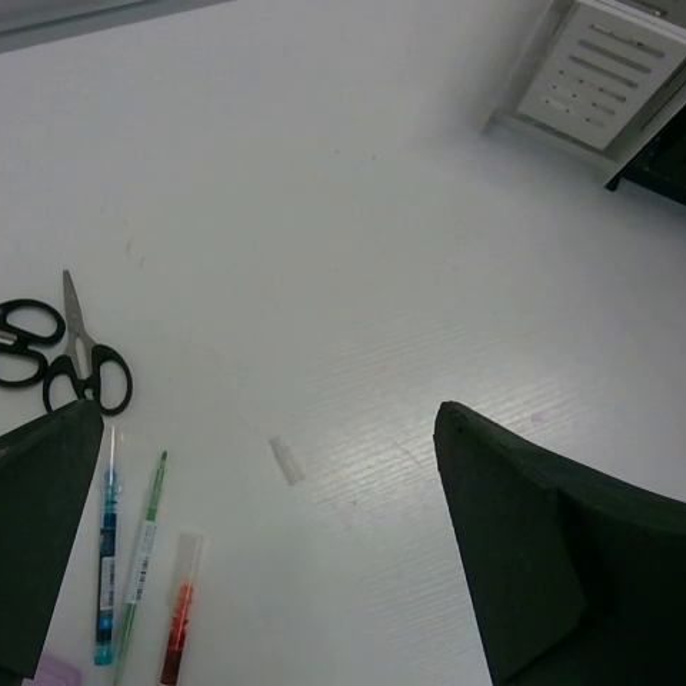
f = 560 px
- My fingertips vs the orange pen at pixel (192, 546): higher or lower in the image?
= higher
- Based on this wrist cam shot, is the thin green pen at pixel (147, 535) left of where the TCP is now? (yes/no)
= yes
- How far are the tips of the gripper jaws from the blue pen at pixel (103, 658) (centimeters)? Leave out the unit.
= 25.7
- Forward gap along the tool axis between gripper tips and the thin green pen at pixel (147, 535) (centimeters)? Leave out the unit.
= 4.8
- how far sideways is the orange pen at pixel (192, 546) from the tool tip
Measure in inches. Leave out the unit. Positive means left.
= 2.1
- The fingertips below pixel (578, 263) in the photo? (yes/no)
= yes
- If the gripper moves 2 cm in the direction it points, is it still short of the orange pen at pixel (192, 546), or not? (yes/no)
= yes
